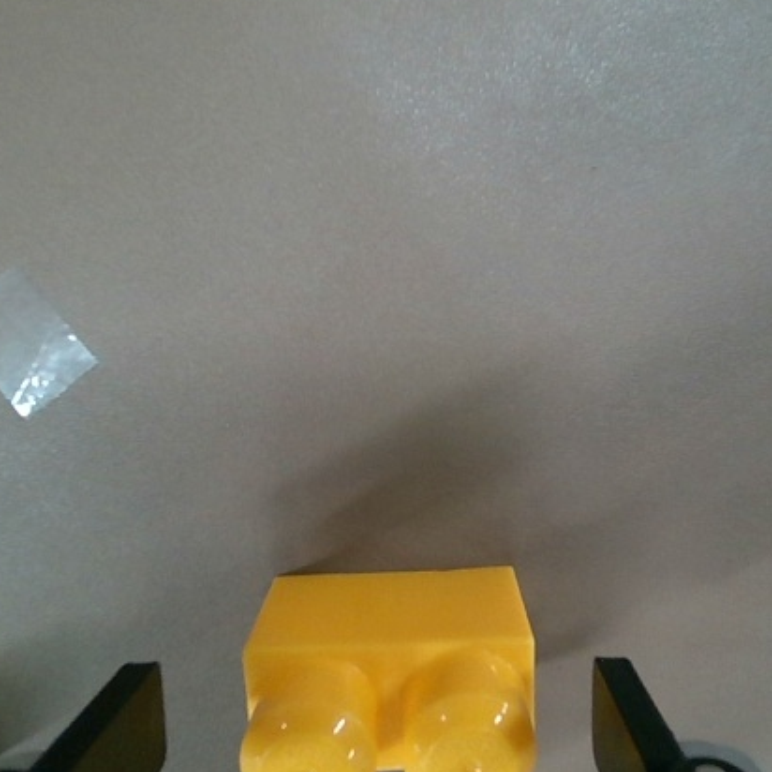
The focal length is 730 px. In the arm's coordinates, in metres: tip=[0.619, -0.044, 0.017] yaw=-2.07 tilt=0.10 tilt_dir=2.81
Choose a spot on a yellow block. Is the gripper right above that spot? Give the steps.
Yellow block: pixel (388, 694)
Where the gripper would land: (381, 674)
Gap right in the image: about 0.002 m
Gap up in the image: about 0.001 m
Image right, in the arm's axes = (cos(yaw), sin(yaw)) = (cos(-2.07), sin(-2.07)) = (-0.479, -0.878)
Image up, in the arm's axes = (-sin(yaw), cos(yaw)) = (0.878, -0.479)
Move = gap right * image right + gap up * image up = 0.002 * (-0.479, -0.878) + 0.001 * (0.878, -0.479) = (0.000, -0.002) m
Goal = tip + move = (0.619, -0.044) + (0.000, -0.002) = (0.619, -0.046) m
Length of the move = sqrt(0.000^2 + (-0.002)^2) = 0.002 m
Lined up (within 0.02 m)? 0.002 < 0.02, so yes
